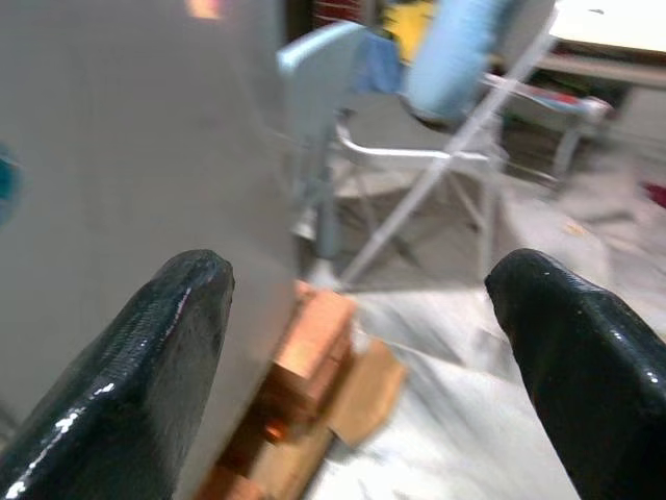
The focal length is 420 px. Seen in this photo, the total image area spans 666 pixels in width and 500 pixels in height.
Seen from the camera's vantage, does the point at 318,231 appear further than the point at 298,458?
Yes

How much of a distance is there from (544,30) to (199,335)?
947 millimetres

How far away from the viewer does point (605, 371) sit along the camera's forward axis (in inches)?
2.60

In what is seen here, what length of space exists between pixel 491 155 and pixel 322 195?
41.1 cm

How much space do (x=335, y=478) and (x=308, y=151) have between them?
66.2 centimetres

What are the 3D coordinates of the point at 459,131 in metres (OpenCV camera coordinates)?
(0.307, -0.281, 1.029)

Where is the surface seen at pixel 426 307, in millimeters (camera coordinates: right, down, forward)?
(243, 164, 1115)

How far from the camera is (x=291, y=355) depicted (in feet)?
2.537

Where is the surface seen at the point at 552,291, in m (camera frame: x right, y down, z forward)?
(0.042, 0.009, 0.080)

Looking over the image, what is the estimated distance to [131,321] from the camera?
2.60 inches

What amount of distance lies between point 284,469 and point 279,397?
5.19 inches

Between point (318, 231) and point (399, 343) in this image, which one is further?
point (318, 231)

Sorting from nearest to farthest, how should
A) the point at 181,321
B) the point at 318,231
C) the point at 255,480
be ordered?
the point at 181,321 < the point at 255,480 < the point at 318,231

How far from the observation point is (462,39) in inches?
36.60

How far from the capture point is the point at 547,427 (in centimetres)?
8.3

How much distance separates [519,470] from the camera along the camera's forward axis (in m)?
0.806

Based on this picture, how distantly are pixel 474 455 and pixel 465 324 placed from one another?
1.088 feet

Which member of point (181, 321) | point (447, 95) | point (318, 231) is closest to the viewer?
point (181, 321)

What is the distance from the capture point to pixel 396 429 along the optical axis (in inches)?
34.03

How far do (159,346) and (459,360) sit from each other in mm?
1013

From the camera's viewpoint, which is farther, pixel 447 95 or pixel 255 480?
pixel 447 95

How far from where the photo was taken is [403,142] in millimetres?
960

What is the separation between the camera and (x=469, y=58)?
91.6cm
